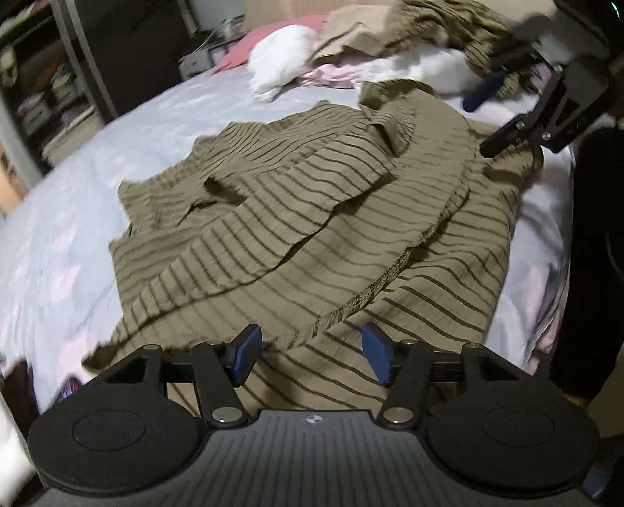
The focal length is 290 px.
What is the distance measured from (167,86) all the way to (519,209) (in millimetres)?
2638

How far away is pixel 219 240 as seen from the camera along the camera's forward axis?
0.733ft

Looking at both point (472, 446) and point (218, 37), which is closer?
point (472, 446)

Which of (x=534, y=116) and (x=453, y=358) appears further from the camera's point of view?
(x=534, y=116)

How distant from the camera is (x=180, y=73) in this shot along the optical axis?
1.804 metres

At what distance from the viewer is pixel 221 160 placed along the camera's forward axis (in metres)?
0.377

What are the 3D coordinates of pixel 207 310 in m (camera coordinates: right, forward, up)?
(-0.077, 0.195, -0.037)

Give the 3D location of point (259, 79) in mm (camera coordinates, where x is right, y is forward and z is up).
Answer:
(-131, 580, 416)

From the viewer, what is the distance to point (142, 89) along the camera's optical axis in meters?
1.791

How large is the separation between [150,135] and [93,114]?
1.888 metres

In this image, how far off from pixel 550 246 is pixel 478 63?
1.304 feet

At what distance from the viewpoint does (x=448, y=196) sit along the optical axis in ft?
0.714

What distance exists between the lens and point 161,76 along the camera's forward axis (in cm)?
183.8

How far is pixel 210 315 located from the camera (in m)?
0.192

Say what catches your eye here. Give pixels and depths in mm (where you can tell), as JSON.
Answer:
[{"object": "striped shirt", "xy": [320, 218], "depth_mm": 214}, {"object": "bed", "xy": [117, 129]}]

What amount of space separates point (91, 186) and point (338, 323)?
0.687m

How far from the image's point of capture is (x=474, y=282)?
0.175 metres

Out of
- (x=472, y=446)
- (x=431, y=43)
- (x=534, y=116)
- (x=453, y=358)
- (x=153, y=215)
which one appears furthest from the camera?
(x=431, y=43)
